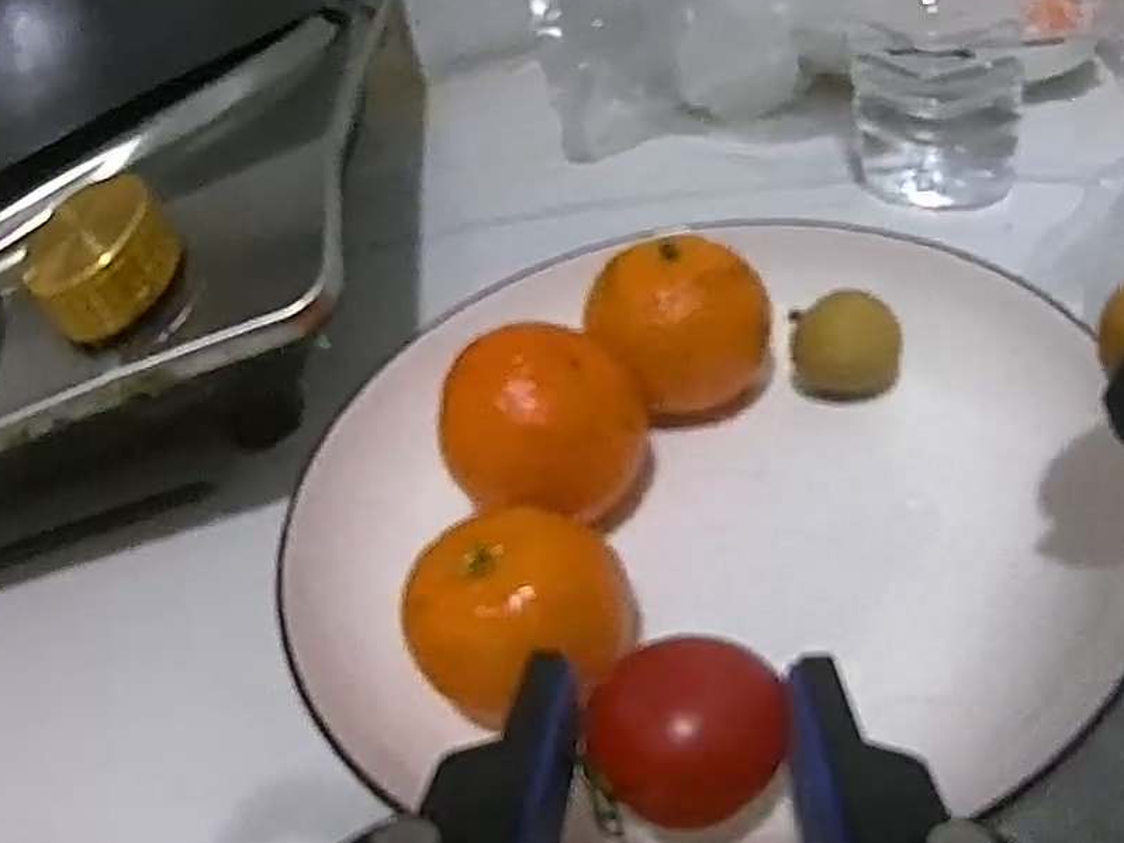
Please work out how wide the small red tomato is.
Approximately 2.7 centimetres.
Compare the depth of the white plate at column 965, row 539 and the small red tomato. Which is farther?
The white plate.
